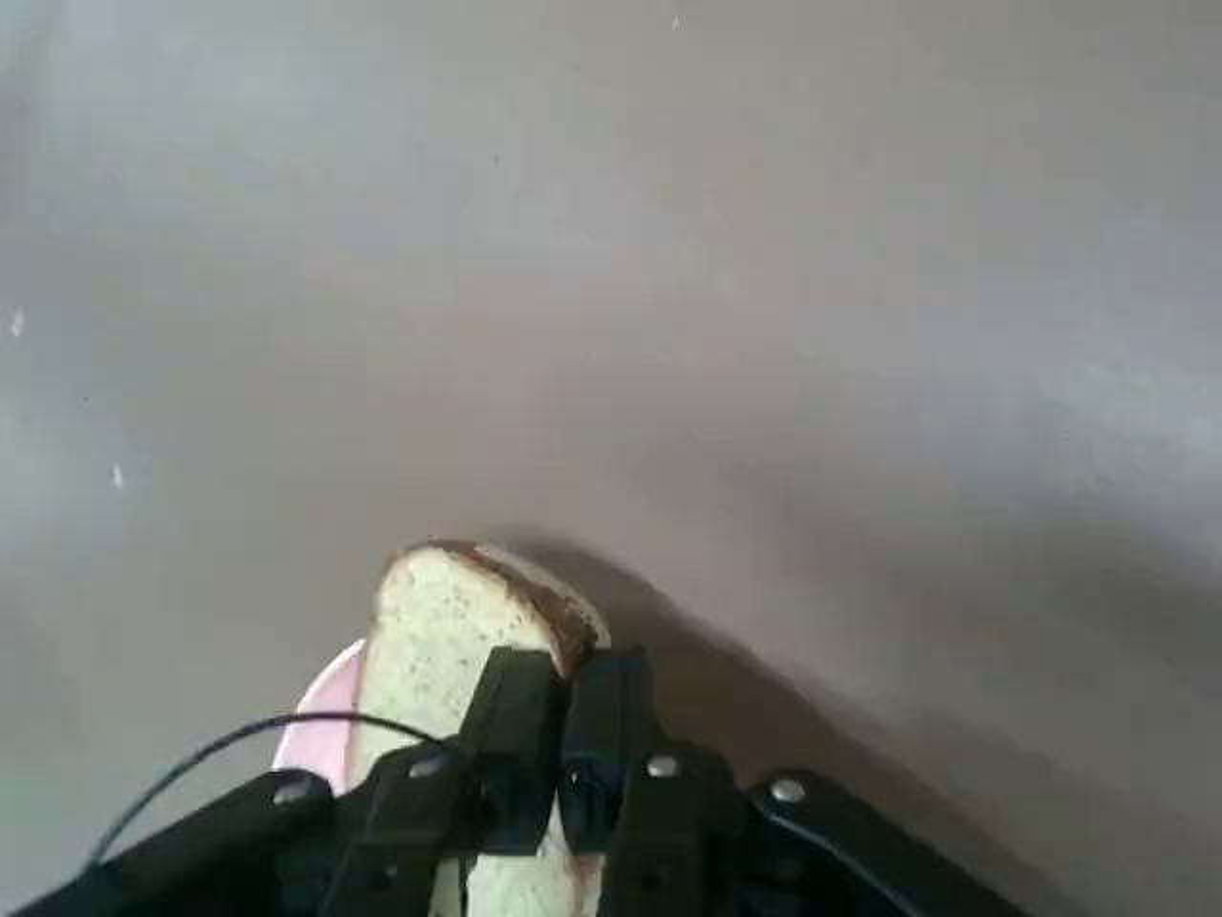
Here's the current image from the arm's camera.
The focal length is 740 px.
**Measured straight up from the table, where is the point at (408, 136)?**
0 mm.

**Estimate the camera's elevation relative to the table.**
201 mm.

